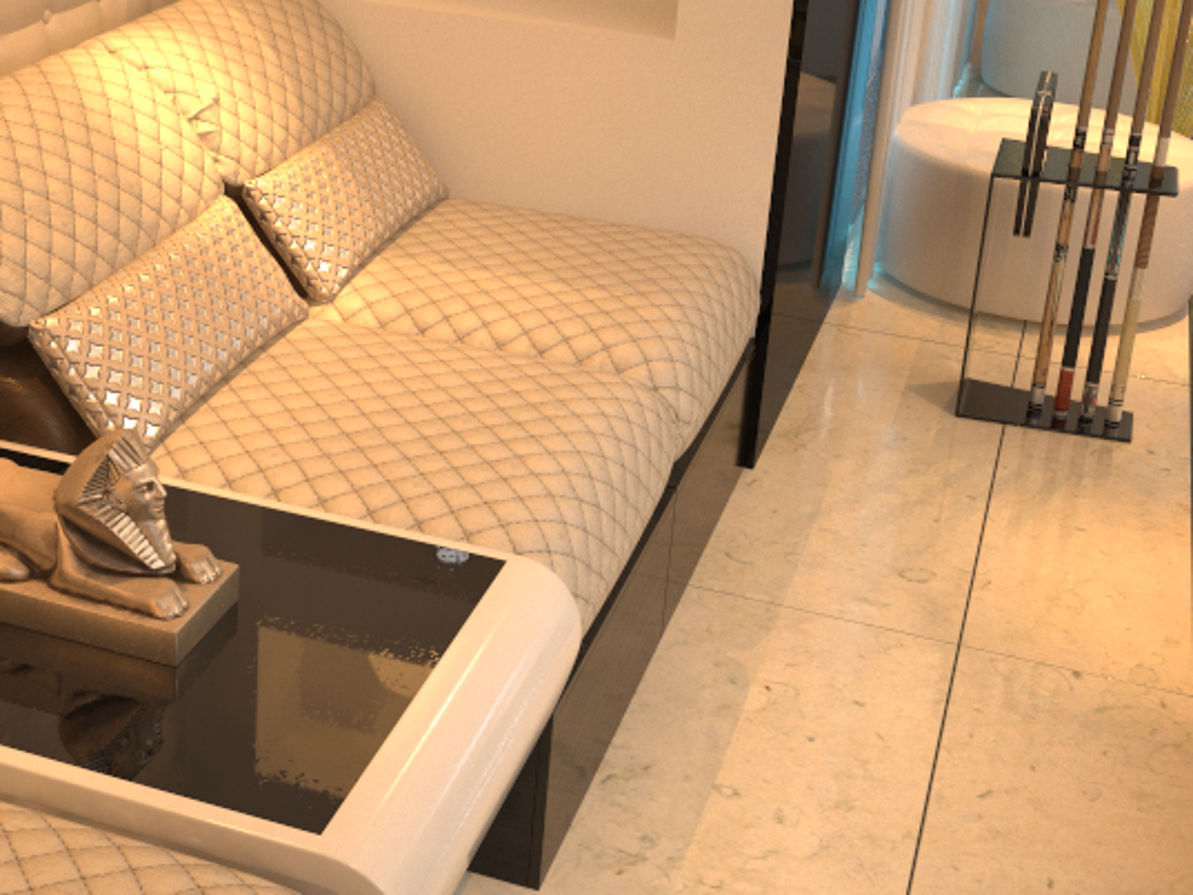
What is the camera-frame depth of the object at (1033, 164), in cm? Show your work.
Edge pixels: (1048, 71), (1021, 236)
True size parallel to the image plane ≈ 31.6 cm
Size in pixels = √((1048 − 1021)² + (236 − 71)²) = 167 px
Focal length ≈ 1970 px
Depth = focal length × true size ÷ size in pixels = 1970 × 31.6 ÷ 167 = 372.8 cm
